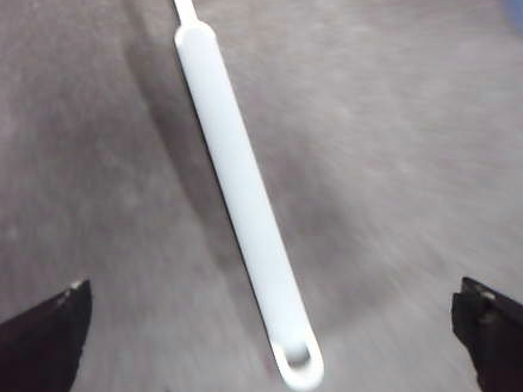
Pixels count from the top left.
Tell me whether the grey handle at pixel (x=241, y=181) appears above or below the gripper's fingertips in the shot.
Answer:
above
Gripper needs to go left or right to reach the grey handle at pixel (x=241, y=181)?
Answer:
left
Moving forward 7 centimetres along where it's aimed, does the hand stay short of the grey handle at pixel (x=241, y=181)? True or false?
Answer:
true
